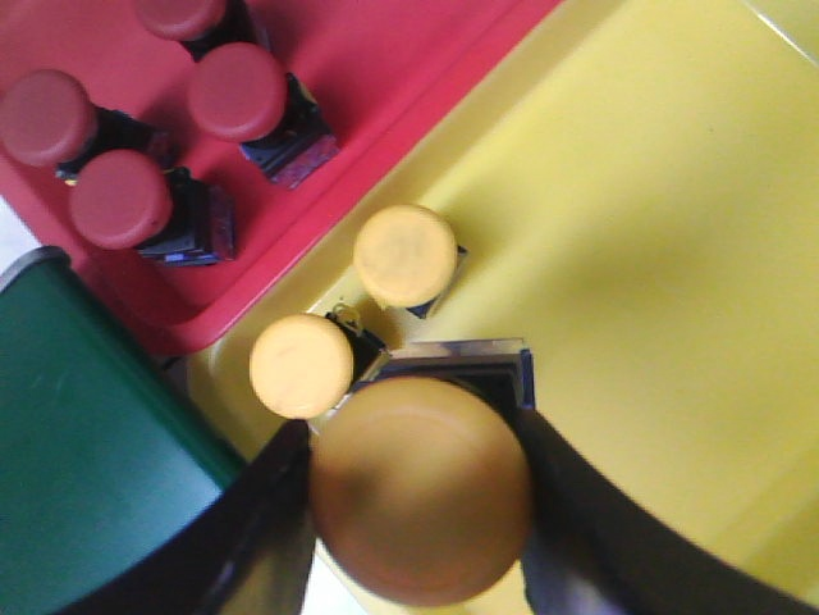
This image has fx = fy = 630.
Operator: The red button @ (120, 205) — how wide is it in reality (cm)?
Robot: It measures about 3.9 centimeters.
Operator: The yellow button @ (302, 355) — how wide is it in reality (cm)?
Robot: It measures about 3.8 centimeters.
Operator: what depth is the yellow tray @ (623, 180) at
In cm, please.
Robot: Maybe 28.9 centimeters.
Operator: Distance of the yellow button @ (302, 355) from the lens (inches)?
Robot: Looks like 9.0 inches.
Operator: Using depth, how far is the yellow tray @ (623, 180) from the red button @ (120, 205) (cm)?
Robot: Around 21.4 centimeters.
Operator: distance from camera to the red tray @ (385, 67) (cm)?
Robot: The depth is 31.0 centimeters.
